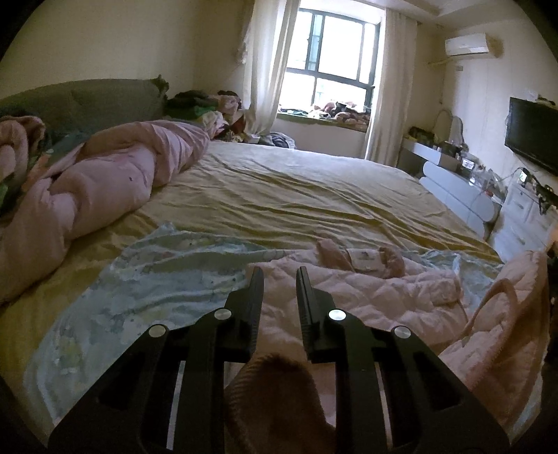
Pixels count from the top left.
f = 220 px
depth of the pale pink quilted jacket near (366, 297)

33.4 centimeters

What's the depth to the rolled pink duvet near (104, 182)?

45.4 centimeters

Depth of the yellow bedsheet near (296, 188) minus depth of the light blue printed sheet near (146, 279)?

50.6 centimeters

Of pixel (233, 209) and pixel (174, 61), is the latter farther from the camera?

yes

